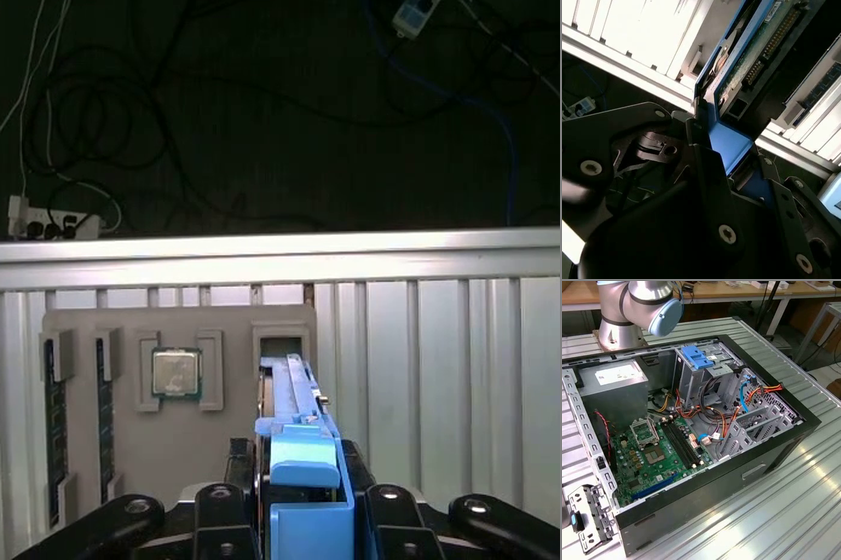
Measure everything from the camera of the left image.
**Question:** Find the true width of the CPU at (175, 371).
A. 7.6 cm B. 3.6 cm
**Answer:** B.

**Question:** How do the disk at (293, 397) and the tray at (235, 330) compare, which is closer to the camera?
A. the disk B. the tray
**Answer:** A.

